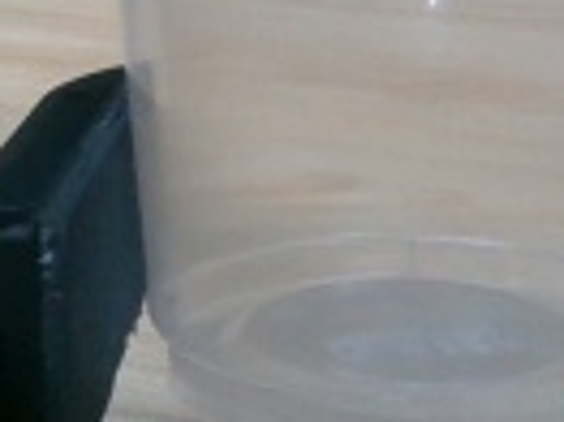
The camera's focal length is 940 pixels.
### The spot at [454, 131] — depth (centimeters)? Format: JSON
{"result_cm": 7.7}

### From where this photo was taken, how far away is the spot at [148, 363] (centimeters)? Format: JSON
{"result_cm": 24.8}

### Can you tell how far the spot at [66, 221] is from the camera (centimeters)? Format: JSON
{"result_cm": 7.7}

